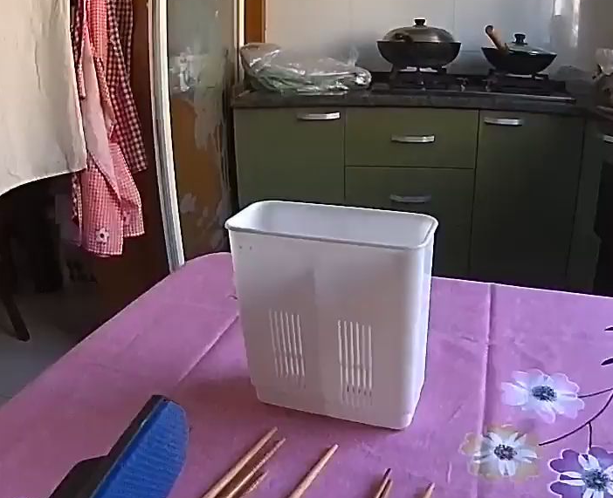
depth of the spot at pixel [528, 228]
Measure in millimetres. Roughly 1901 millimetres from the viewpoint.
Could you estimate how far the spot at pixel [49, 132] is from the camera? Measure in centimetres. Close to 127.5 centimetres.
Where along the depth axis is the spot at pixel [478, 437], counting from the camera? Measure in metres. Somewhere near 0.380 metres.
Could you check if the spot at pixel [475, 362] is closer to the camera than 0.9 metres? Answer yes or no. yes
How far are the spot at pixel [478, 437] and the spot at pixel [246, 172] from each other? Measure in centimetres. Just about 169.1 centimetres.
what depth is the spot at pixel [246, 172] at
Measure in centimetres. I'd estimate 197.7 centimetres.
